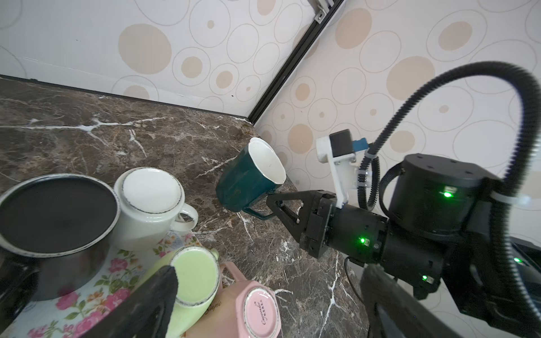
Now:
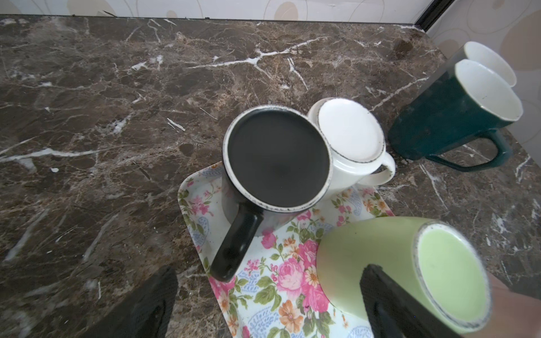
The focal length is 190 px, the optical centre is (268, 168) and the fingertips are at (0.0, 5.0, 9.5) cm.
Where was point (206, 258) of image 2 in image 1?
out of view
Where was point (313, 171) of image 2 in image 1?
[98, 222]
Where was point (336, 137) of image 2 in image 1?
[139, 195]
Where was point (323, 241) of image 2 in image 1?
[135, 286]
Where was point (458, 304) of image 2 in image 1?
[195, 293]
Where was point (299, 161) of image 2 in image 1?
[85, 216]
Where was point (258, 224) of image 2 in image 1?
[30, 275]
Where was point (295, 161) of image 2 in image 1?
[80, 216]
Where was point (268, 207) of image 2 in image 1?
[34, 255]
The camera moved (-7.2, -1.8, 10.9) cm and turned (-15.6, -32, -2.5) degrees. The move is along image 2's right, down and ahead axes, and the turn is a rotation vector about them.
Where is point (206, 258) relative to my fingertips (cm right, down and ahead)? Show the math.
Same point in image 1: out of view, so can't triangulate
Estimated depth ≈ 17.3 cm
Right of the camera ≈ -5.6 cm
Down from the camera ≈ 7.7 cm
From the fingertips = (right, down, depth) − fingertips = (-5.6, 7.7, 17.3) − (0.0, 5.0, 9.5) = (-5.6, 2.7, 7.8) cm
Would closing now pinch that exact spot? no
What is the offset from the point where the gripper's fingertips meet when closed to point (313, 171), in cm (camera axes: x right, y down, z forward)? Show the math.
Same point in image 1: (98, 222)
Lens distortion: small
With the camera's turn undone = (98, 222) rotated by (15.6, 32, 2.5) degrees = (237, 158)
Parallax in x = 237 − 313 = -76 px
Pixels from centre = 237 − 268 = -31 px
Depth = (focal length × move right − pixels from centre × move ahead) ÷ parallax = (190 × (-7.2) − (-31) × 10.9) ÷ (-76) = (-1368 − (-337.9)) ÷ (-76) = -1030.1 ÷ (-76) = 13.6 cm
Right of the camera = (x − centre x) × depth ÷ focal length = (313 − 268) × 13.6 ÷ 190 = 3.2 cm
Down from the camera = (y − centre y) × depth ÷ focal length = (171 − 168) × 13.6 ÷ 190 = 0.2 cm
From the fingertips = (right, down, depth) − fingertips = (3.2, 0.2, 13.6) − (0.0, 5.0, 9.5) = (3.2, -4.8, 4.1) cm
Would closing now pinch that exact spot? no
